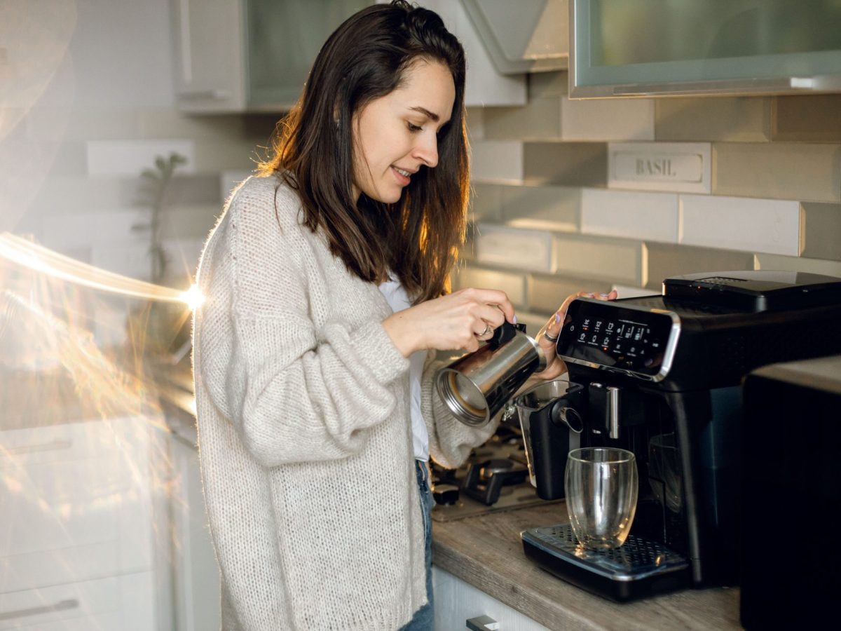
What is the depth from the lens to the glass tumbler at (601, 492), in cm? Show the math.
Edge pixels: (600, 447), (600, 550)
Physical size across the view ~ 12.7 cm
Apparent size = 550 - 447 = 103 px
Focal length ~ 1010 px
Depth = focal length * physical size / apparent size = 1010 * 12.7 / 103 = 124.5 cm
